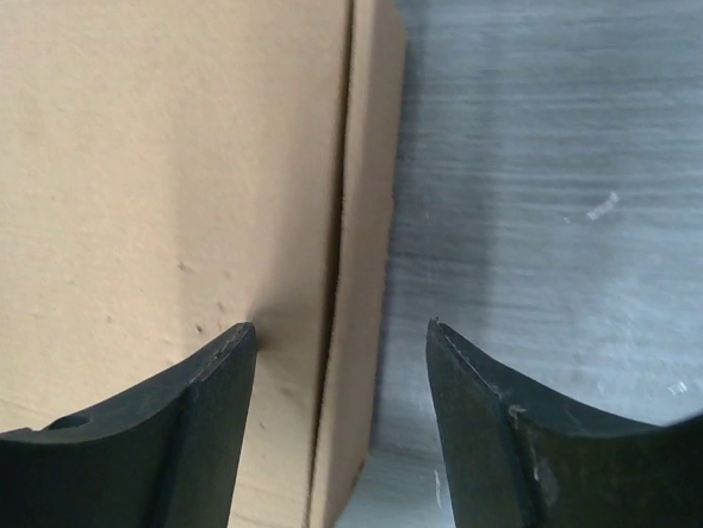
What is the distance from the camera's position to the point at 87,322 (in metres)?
0.17

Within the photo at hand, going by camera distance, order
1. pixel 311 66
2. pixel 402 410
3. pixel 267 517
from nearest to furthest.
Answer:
1. pixel 311 66
2. pixel 267 517
3. pixel 402 410

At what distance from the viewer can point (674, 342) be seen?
0.17m

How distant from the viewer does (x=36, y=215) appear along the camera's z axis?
6.70 inches

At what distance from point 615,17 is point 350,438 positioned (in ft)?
0.57

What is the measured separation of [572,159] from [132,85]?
155 millimetres

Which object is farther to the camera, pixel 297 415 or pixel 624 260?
pixel 624 260

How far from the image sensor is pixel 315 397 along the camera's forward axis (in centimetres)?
14.5

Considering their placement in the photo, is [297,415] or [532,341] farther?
[532,341]

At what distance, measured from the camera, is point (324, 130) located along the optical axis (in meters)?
0.13

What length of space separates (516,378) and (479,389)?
0.035ft

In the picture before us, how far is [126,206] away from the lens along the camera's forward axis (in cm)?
15.8

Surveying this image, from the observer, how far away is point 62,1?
0.518ft

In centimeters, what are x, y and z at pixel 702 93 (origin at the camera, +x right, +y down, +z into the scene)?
(11.7, -5.7, 15.7)

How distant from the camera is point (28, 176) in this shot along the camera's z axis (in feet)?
0.56

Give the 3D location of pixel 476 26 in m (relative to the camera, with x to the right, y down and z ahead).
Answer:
(0.046, -0.088, 0.175)

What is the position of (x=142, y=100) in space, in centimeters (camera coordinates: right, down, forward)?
(-6.8, -5.3, 15.2)

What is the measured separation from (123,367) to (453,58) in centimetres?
16.7

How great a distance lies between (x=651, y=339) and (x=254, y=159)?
155 mm

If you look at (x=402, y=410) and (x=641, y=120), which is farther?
(x=402, y=410)

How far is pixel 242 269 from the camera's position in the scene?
147 millimetres

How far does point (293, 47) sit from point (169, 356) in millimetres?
107

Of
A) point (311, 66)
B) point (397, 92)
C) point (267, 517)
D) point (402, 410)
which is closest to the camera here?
point (311, 66)
